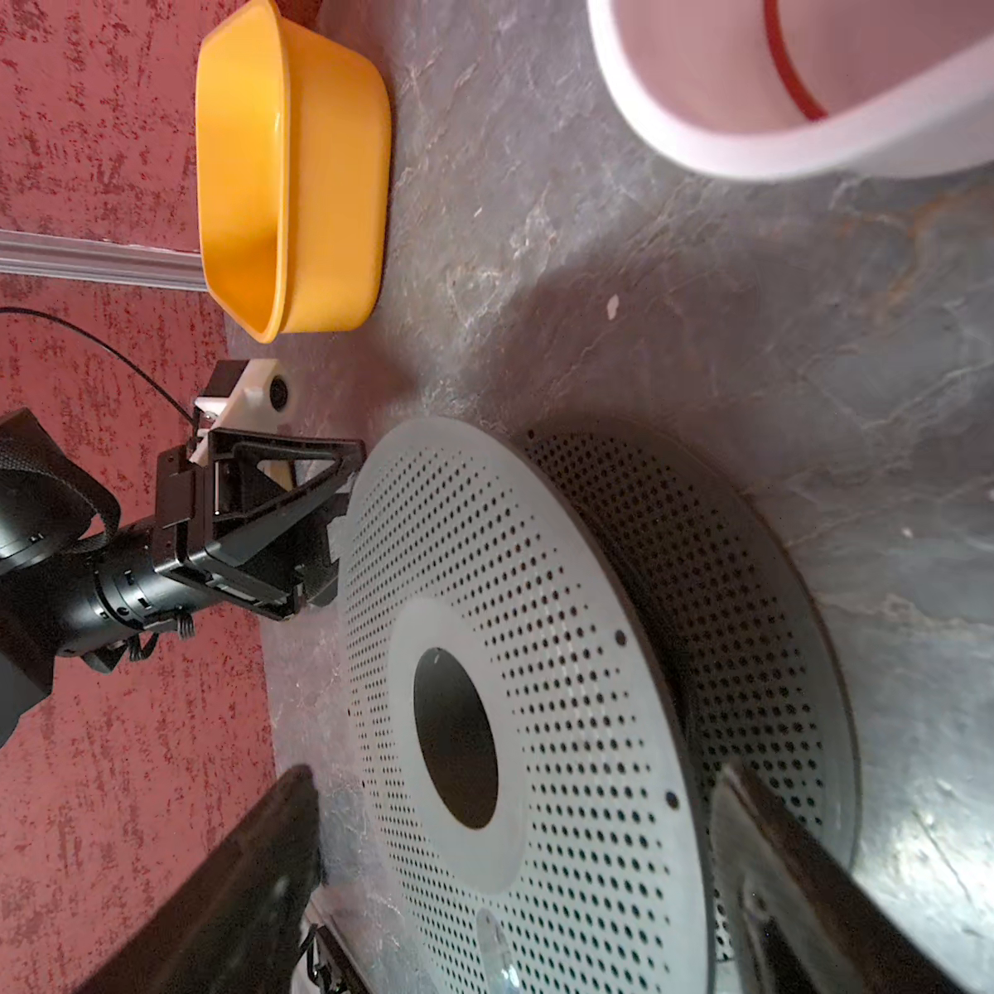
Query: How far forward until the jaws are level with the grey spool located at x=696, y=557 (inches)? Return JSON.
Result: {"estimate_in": 3.3}
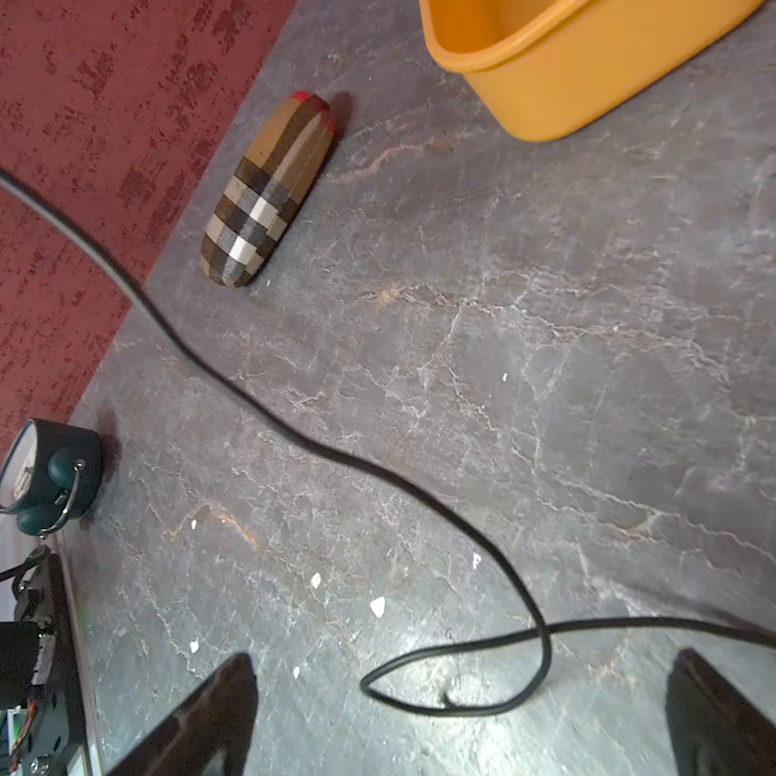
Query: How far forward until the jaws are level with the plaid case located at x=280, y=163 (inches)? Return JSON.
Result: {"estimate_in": 13.6}
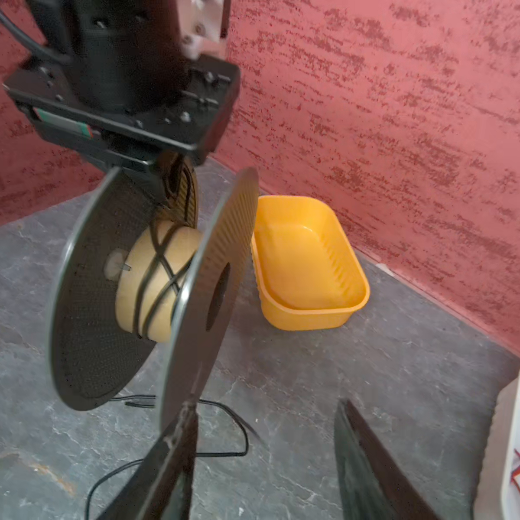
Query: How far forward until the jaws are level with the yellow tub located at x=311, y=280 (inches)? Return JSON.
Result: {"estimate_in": 14.5}
